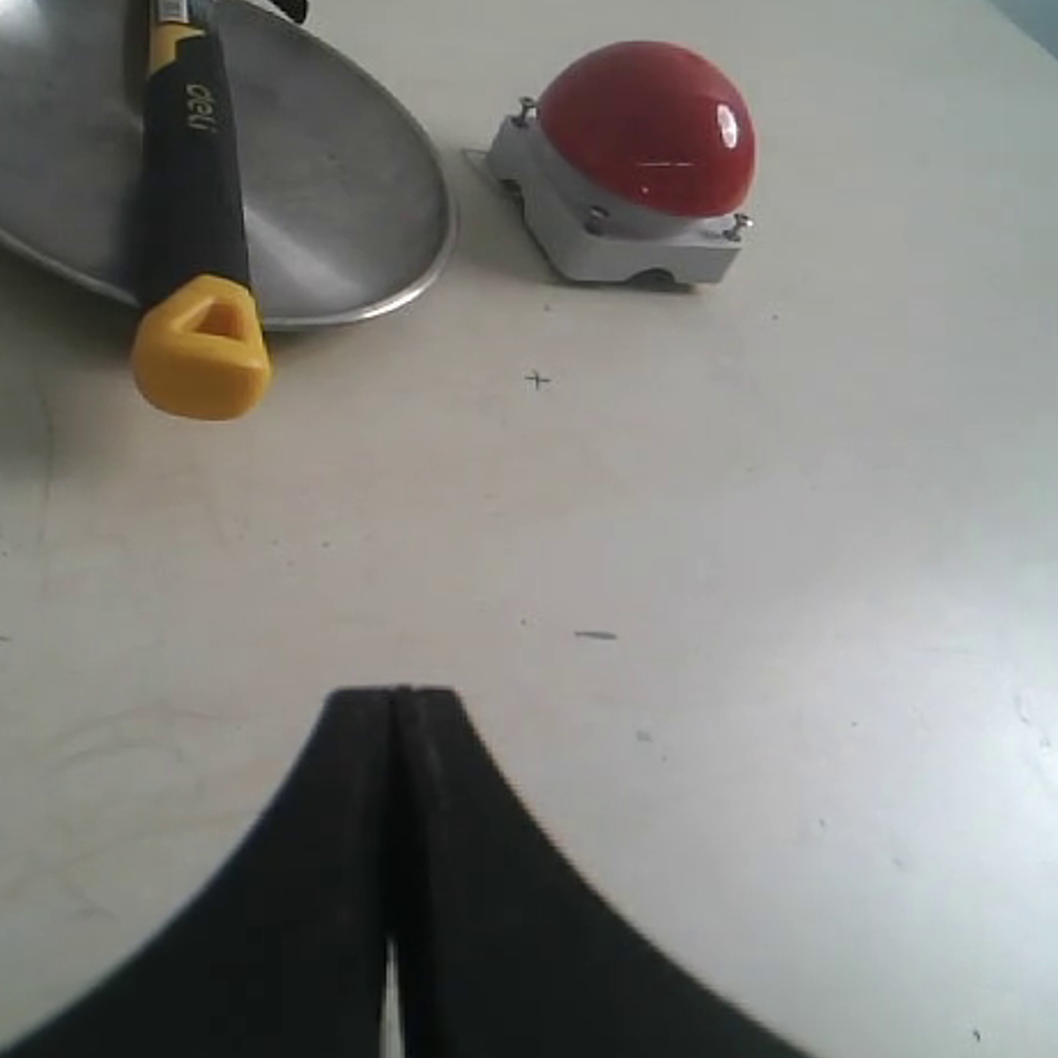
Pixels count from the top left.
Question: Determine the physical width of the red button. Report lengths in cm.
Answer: approx. 8.0 cm

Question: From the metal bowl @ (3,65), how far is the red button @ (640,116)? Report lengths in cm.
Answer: approx. 21.5 cm

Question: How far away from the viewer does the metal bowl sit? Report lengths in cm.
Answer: approx. 36.9 cm

